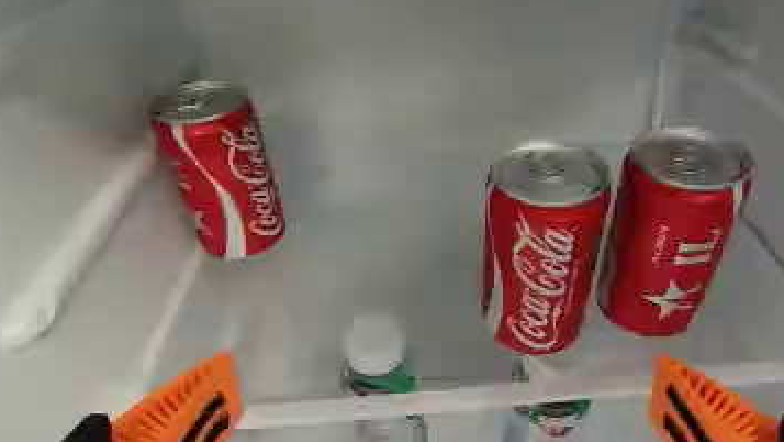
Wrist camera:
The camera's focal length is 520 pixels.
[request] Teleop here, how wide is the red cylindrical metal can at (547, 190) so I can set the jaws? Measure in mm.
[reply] Approx. 52 mm
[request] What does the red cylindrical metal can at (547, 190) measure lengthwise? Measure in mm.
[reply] Approx. 110 mm
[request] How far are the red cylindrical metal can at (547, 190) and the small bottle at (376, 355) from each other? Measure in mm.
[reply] Approx. 168 mm
